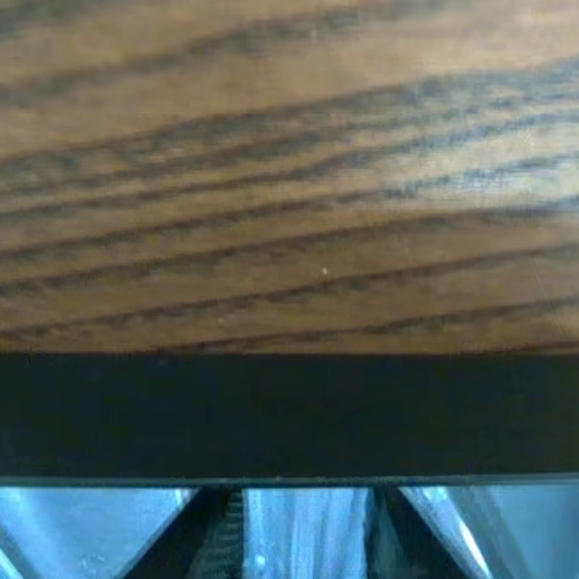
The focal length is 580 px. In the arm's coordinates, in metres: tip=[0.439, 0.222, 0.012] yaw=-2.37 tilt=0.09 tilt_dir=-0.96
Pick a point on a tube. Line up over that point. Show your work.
Tube: at (304, 555)
Spot straight below the gripper: (302, 429)
Error right in the picture ~ 0.001 m
Error up in the picture ~ -0.035 m
Picture right, in the arm's axes = (cos(yaw), sin(yaw)) = (cos(-2.37), sin(-2.37)) = (-0.717, -0.697)
Picture up, in the arm's axes = (-sin(yaw), cos(yaw)) = (0.697, -0.717)
Move = error right * picture right + error up * picture up = 0.001 * (-0.717, -0.697) + (-0.035) * (0.697, -0.717) = (-0.025, 0.024) m
Goal = tip + move = (0.439, 0.222) + (-0.025, 0.024) = (0.414, 0.246) m
Distance to move = sqrt((-0.025)**2 + 0.024**2) = 0.035 m
Lined up already (within 0.02 m)? 0.035 >= 0.02, so no
